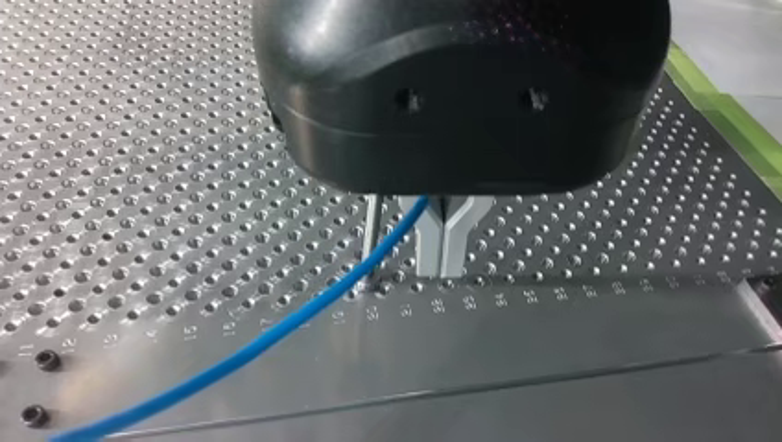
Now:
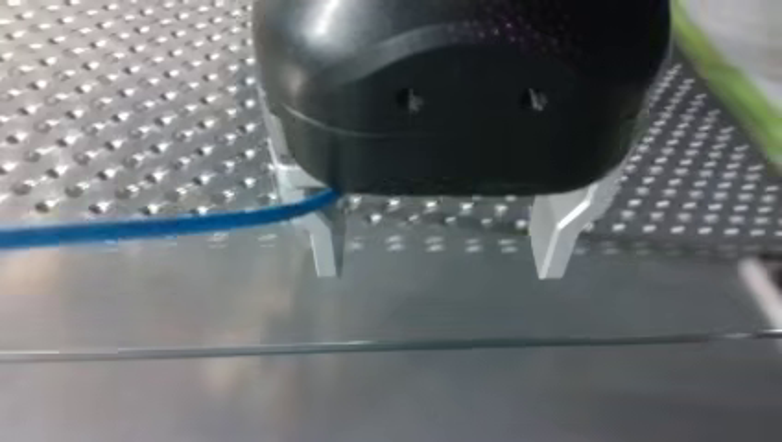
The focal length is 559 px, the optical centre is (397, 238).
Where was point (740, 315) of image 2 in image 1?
[736, 335]
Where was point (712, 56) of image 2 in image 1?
[705, 86]
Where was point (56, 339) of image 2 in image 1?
[199, 414]
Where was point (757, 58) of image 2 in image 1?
[749, 80]
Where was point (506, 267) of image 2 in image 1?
[531, 316]
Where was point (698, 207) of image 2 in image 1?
[692, 241]
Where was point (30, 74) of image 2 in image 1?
[139, 198]
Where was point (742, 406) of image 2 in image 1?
[738, 415]
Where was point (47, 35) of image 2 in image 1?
[144, 162]
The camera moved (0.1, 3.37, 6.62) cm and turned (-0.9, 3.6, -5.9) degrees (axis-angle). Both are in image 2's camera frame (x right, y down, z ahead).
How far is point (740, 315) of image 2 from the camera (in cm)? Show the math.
Match in image 1: (736, 335)
Lens distortion: small
Corrected for the turn = (736, 335) rotated by (0.9, -3.6, 5.9) degrees = (678, 354)
Disparity in x = 678 - 740 = -62 px
Pixels from centre = 678 - 397 = 281 px
Depth = (focal length × move right - pixels from centre × move ahead) / disparity = (559 × 0.1 - 281 × 6.62) / (-62) = (55.9 - 1860.22) / (-62) = -1804.32 / (-62) = 29.1 cm
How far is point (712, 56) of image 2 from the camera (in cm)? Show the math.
Match in image 1: (705, 86)
Lens distortion: small
Corrected for the turn = (705, 86) rotated by (0.9, -3.6, 5.9) degrees = (676, 111)
Disparity in y = 111 - 56 = 55 px
Pixels from centre = 111 - 238 = -127 px
Depth = (focal length × move down - pixels from centre × move ahead) / disparity = (559 × 3.37 - (-127) × 6.62) / 55 = (1883.83 - (-840.74)) / 55 = 2724.57 / 55 = 49.5 cm
